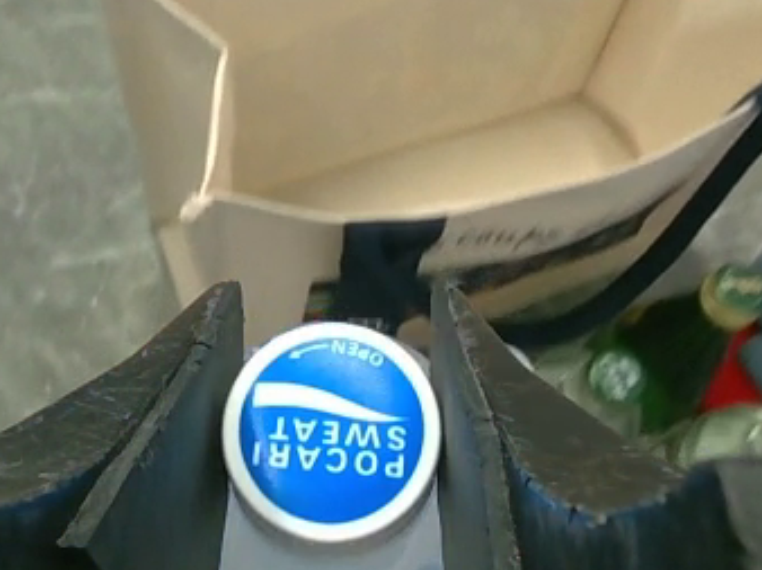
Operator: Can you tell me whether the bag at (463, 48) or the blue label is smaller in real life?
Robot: blue label
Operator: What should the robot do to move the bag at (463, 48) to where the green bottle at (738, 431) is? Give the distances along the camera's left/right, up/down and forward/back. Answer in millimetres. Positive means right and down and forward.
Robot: [119, 208, -139]
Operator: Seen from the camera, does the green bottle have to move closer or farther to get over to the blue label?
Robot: closer
